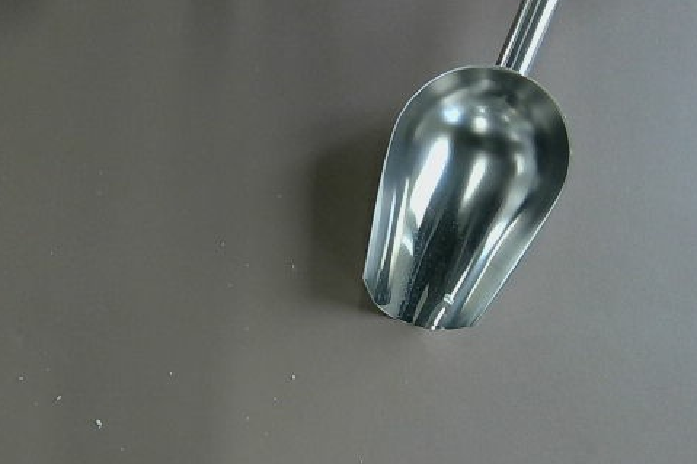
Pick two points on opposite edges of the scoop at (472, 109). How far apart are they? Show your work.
Physical span ~ 8.5 cm
Opposite edges: (414, 94), (566, 135)
Span in pixels = sqrt((566 - 414)**2 + (135 - 94)**2) = 157 px
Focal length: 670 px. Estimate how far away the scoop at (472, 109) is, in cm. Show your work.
Distance = focal length * physical span / span in pixels = 670 * 8.5 / 157 = 36.3 cm
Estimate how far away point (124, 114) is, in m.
0.401
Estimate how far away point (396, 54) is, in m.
0.410
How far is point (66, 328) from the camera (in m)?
0.389
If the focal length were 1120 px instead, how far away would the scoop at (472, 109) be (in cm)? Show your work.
Distance = focal length * physical span / span in pixels = 1120 * 8.5 / 157 = 60.6 cm
